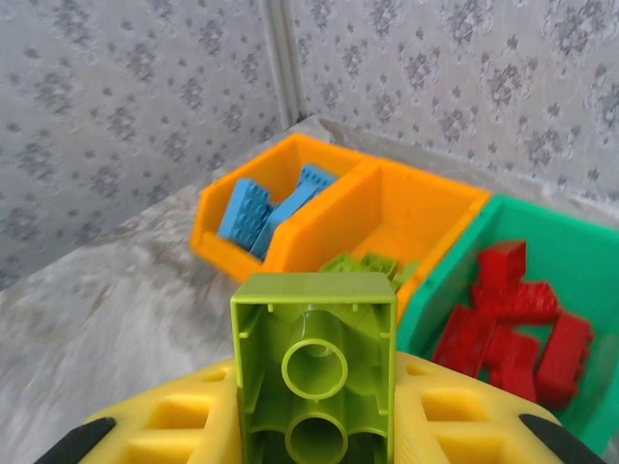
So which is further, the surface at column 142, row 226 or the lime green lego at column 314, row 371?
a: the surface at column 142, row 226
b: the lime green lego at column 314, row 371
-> a
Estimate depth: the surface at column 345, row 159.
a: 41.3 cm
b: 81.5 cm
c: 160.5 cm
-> a
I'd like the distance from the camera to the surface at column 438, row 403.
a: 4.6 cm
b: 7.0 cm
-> b
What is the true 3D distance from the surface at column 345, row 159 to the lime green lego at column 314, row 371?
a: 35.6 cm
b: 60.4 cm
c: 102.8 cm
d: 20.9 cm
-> a
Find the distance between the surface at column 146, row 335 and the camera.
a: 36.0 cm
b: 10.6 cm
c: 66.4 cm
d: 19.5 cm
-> a
